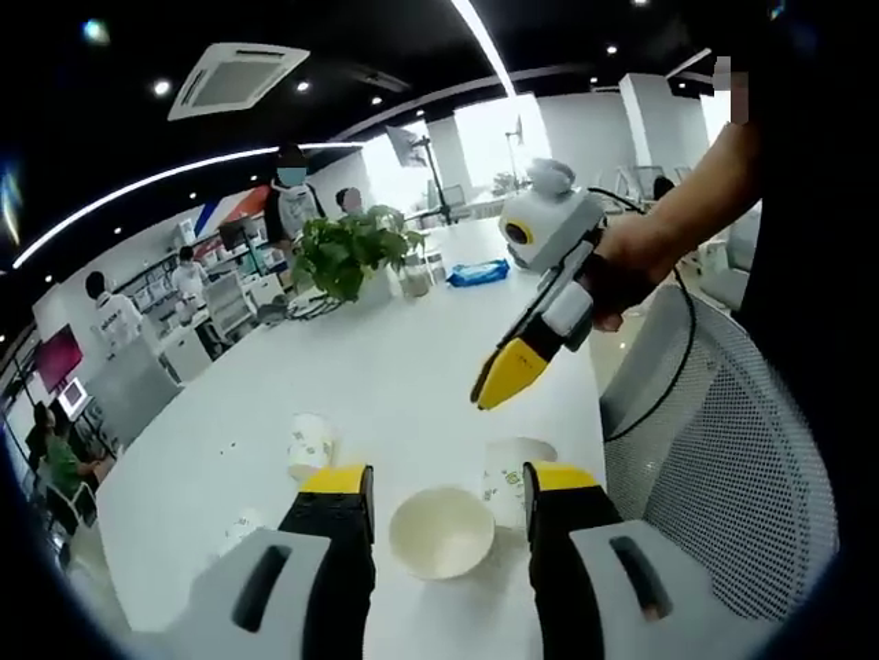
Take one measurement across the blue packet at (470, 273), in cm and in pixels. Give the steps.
Actual size ≈ 17.8 cm
Edges: (446, 277), (509, 269)
Apparent size = sqrt((509 - 446)^2 + (277 - 269)^2) = 64 px
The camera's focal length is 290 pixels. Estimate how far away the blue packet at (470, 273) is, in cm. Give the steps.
Distance from the camera = focal length * actual size / apparent size = 290 * 17.8 / 64 = 80.7 cm
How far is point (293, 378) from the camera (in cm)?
58.5
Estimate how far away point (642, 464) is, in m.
0.228
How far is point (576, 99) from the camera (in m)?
3.690
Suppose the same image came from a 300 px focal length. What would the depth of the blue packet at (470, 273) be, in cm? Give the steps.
Distance from the camera = focal length * actual size / apparent size = 300 * 17.8 / 64 = 83.4 cm
